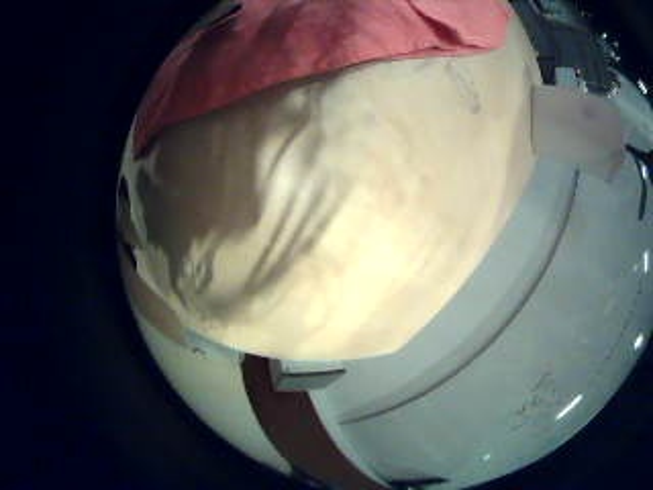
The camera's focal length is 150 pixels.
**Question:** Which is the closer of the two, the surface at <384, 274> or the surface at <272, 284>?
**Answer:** the surface at <272, 284>

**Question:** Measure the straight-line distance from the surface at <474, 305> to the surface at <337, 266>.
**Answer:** approx. 28.2 in

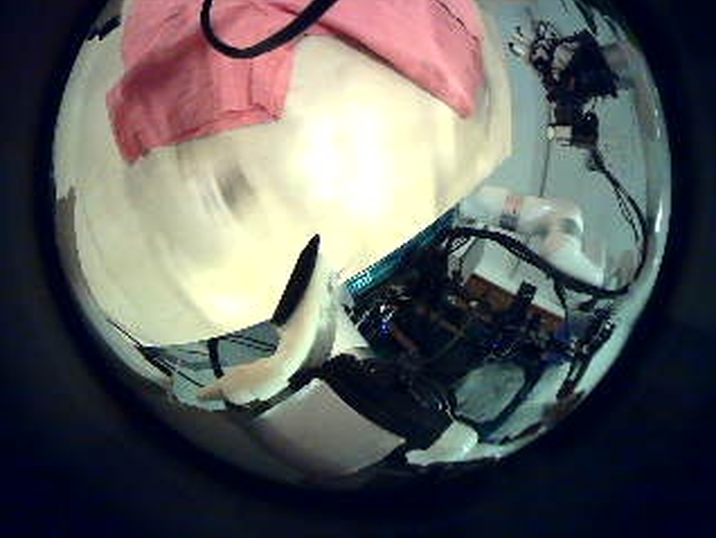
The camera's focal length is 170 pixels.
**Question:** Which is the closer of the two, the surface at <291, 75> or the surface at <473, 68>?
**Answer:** the surface at <291, 75>

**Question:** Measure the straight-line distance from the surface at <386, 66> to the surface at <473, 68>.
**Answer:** approx. 10.7 in

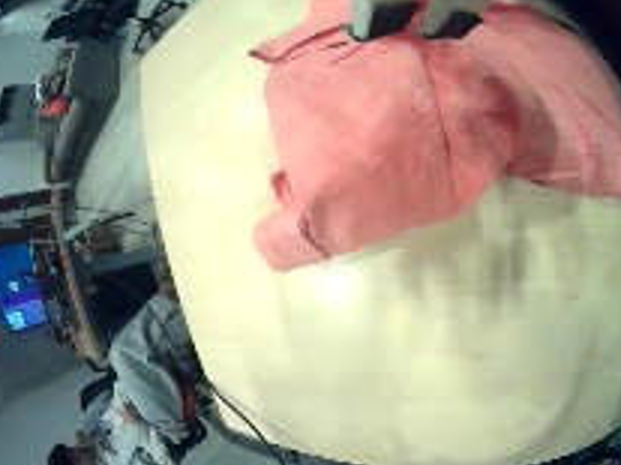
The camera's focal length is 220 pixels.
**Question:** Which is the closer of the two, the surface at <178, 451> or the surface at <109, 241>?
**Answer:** the surface at <178, 451>

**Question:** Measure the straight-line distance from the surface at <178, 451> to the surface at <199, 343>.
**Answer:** approx. 42.1 in

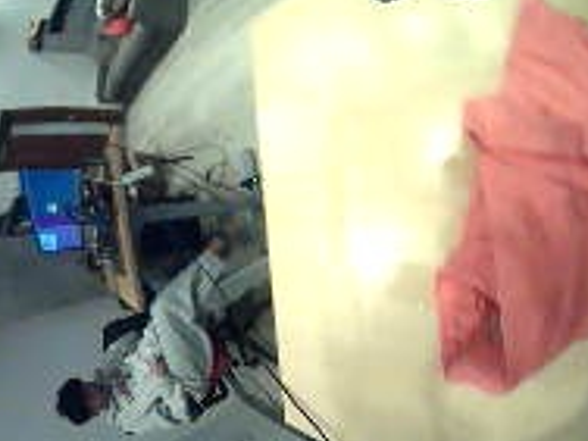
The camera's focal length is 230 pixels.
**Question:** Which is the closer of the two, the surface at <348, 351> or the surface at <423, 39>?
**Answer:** the surface at <423, 39>

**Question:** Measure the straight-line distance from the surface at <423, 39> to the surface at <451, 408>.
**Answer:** approx. 16.5 in

